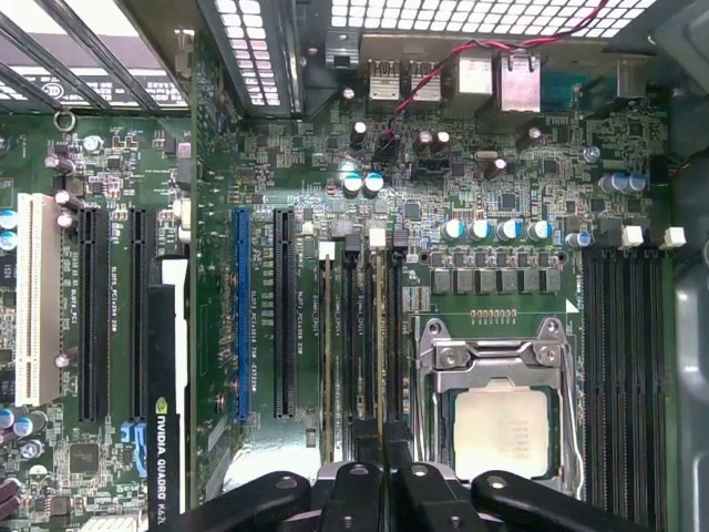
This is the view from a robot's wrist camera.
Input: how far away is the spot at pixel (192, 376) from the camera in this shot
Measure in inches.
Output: 4.9 inches
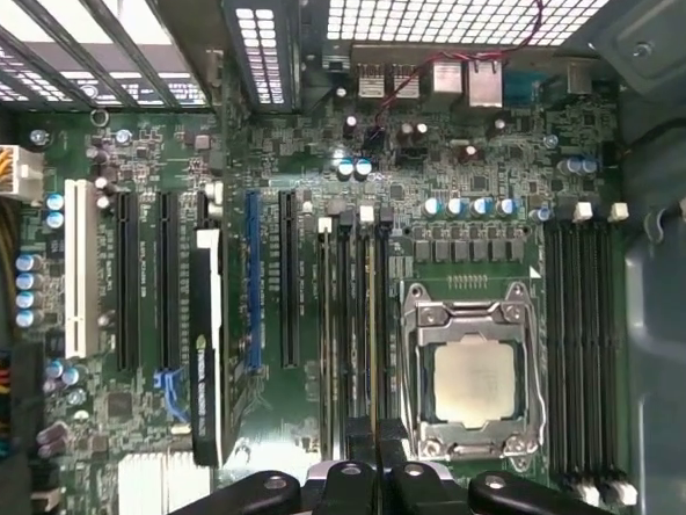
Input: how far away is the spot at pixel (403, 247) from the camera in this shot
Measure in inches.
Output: 9.7 inches
